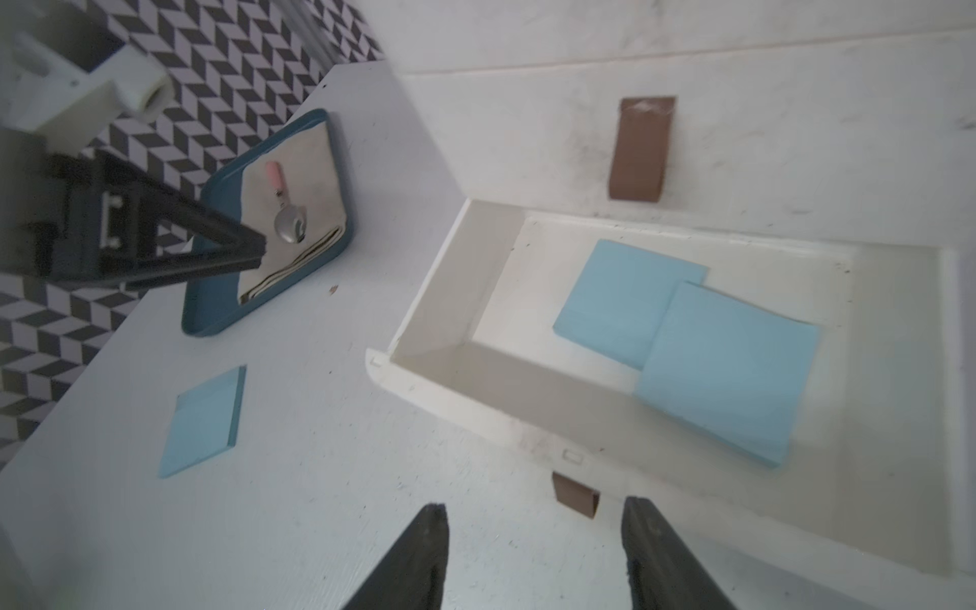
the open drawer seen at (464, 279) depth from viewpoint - 24 centimetres
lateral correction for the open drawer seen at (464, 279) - 3 centimetres to the left
